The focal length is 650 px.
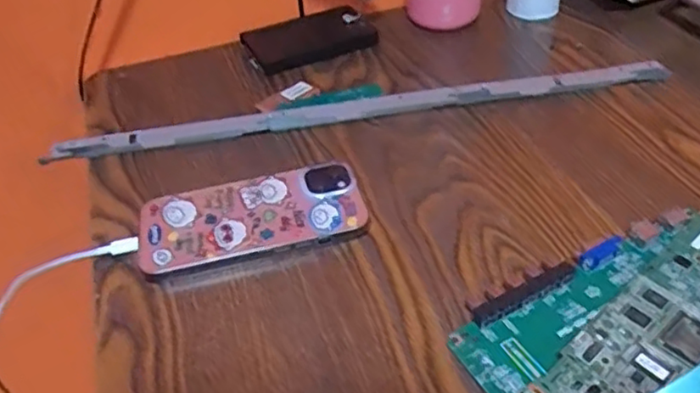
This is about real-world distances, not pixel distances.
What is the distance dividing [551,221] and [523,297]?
0.078m

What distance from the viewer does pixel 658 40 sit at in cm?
57.0

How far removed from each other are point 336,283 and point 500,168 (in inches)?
5.91

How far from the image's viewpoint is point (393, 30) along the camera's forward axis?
0.602 metres

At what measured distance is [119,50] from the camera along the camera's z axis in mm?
590

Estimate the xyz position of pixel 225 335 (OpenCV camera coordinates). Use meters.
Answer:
(-0.071, 0.079, 0.370)

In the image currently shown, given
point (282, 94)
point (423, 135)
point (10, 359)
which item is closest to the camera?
point (423, 135)

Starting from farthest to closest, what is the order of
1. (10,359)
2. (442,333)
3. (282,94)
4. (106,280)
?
1. (10,359)
2. (282,94)
3. (106,280)
4. (442,333)

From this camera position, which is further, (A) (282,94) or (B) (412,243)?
(A) (282,94)

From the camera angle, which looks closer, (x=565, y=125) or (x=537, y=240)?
(x=537, y=240)

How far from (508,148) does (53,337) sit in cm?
81.9

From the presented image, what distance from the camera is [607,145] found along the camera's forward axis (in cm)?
45.8

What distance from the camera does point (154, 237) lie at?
415 mm

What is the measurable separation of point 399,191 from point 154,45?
1.047ft

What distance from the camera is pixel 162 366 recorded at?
1.159 feet

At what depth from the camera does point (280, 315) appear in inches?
14.73

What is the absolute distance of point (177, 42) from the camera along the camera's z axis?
644 mm

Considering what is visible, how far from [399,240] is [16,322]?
0.776m

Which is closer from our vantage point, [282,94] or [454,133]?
[454,133]

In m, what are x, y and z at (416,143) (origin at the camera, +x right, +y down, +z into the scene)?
(0.049, -0.039, 0.473)

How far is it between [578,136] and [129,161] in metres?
0.345

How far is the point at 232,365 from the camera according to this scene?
354 millimetres

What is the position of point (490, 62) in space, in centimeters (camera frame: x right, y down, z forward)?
(13.1, -12.5, 59.8)
